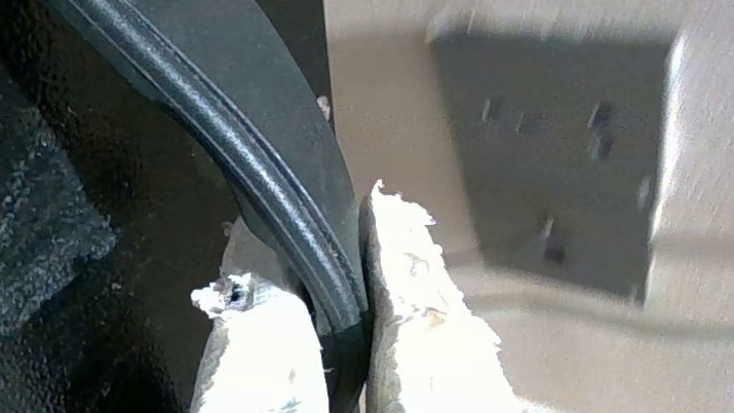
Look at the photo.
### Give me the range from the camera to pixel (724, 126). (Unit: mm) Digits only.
275

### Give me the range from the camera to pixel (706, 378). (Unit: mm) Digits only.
418

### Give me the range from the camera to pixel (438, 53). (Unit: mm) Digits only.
294

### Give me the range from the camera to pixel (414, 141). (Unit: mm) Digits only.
341

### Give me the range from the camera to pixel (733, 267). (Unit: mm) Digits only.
335

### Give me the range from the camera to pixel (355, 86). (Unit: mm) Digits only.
326

